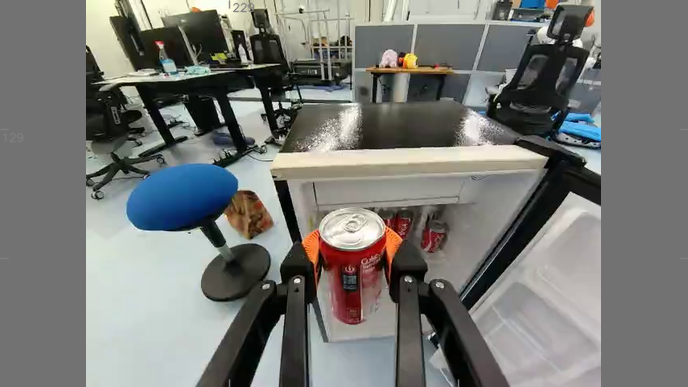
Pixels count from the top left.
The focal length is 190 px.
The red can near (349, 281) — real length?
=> Roughly 0.115 m.
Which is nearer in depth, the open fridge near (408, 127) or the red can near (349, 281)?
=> The red can.
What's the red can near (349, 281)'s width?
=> 0.047 m wide.
